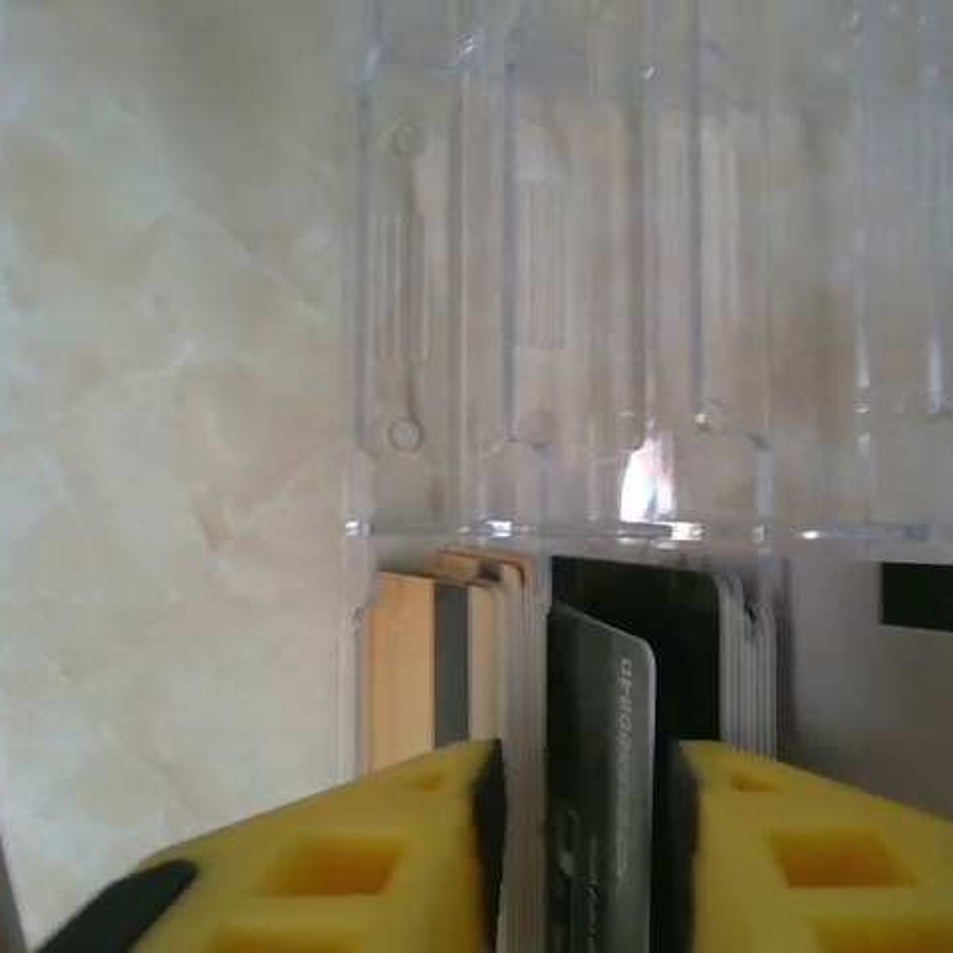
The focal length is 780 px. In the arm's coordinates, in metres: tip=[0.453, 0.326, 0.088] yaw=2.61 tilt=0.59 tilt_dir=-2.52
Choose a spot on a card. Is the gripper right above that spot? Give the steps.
Card: pixel (598, 666)
Where the gripper would land: (569, 759)
Offset right in the picture ≈ 0.004 m
Offset up in the picture ≈ 0.013 m
Picture right, in the arm's axes = (cos(yaw), sin(yaw)) = (cos(2.61), sin(2.61)) = (-0.862, 0.507)
Picture up, in the arm's axes = (-sin(yaw), cos(yaw)) = (-0.507, -0.862)
Move = offset right · picture right + offset up · picture up = 0.004 · (-0.862, 0.507) + 0.013 · (-0.507, -0.862) = (-0.010, -0.009) m
Target = tip + move = (0.453, 0.326) + (-0.010, -0.009) = (0.443, 0.317) m
Distance to move = √((-0.010)² + (-0.009)²) = 0.013 m
Lined up (within 0.02 m)? 0.013 < 0.02, so yes
